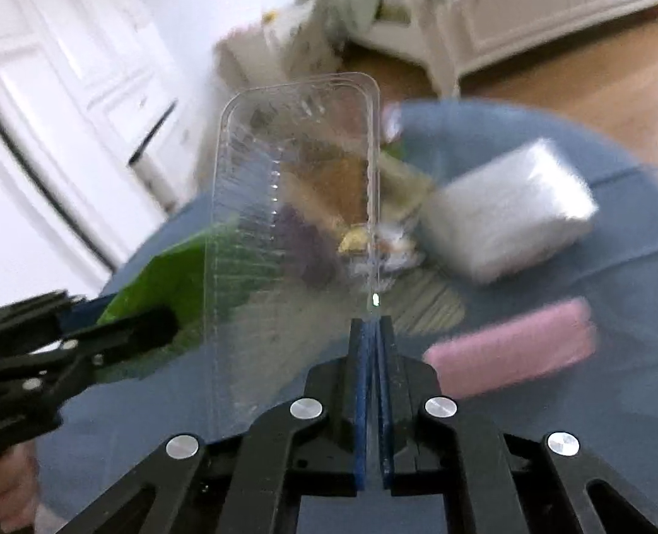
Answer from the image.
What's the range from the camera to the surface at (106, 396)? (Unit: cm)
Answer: 28.9
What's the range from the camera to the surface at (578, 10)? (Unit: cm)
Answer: 123.2
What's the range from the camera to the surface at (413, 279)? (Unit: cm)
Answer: 22.9
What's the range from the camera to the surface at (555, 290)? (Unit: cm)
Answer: 17.3
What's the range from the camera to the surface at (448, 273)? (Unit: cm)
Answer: 21.9
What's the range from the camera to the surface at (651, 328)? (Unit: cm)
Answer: 13.0
